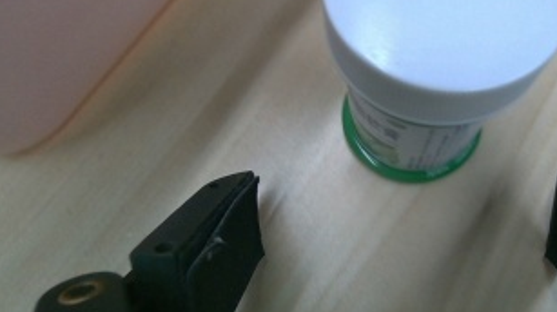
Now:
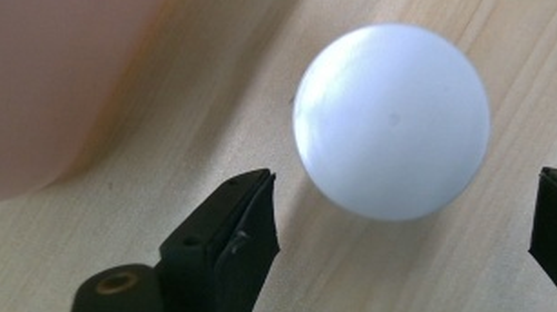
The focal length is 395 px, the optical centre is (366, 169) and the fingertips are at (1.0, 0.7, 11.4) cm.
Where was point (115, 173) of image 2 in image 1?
[108, 144]
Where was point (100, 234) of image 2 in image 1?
[75, 213]
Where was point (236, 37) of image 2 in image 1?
[261, 14]
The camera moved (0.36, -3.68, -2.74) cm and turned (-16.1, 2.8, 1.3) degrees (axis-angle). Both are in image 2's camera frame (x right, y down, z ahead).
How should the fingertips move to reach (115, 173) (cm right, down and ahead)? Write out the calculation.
In image 1: (108, 144)
Lens distortion: small
With the camera's turn undone = (108, 144) rotated by (16.1, -2.8, -1.3) degrees = (61, 31)
Shift in y = 31 - 173 = -142 px
Pixels from centre = 31 - 169 = -138 px
Depth = (focal length * move down - pixels from centre * move ahead) / shift = (395 * (-3.68) - (-138) * (-2.74)) / (-142) = (-1453.6 - 378.12) / (-142) = -1831.72 / (-142) = 12.9 cm
Right of the camera = (x - centre x) * depth / focal length = (115 - 366) * 12.9 / 395 = -8.2 cm
Down from the camera = (y - centre y) * depth / focal length = (173 - 169) * 12.9 / 395 = 0.1 cm
From the fingertips = (right, down, depth) - fingertips = (-8.2, 0.1, 12.9) - (1.0, 0.7, 11.4) = (-9.2, -0.6, 1.5) cm
Between the fingers? no
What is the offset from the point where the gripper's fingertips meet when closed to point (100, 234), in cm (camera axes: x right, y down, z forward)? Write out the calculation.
In image 1: (75, 213)
Lens distortion: small
With the camera's turn undone = (75, 213) rotated by (16.1, -2.8, -1.3) degrees = (42, 108)
Shift in y = 108 - 234 = -126 px
Pixels from centre = 108 - 169 = -61 px
Depth = (focal length * move down - pixels from centre * move ahead) / shift = (395 * (-3.68) - (-61) * (-2.74)) / (-126) = (-1453.6 - 167.14) / (-126) = -1620.74 / (-126) = 12.9 cm
Right of the camera = (x - centre x) * depth / focal length = (100 - 366) * 12.9 / 395 = -8.7 cm
Down from the camera = (y - centre y) * depth / focal length = (234 - 169) * 12.9 / 395 = 2.1 cm
From the fingertips = (right, down, depth) - fingertips = (-8.7, 2.1, 12.9) - (1.0, 0.7, 11.4) = (-9.7, 1.4, 1.5) cm
Between the fingers? no
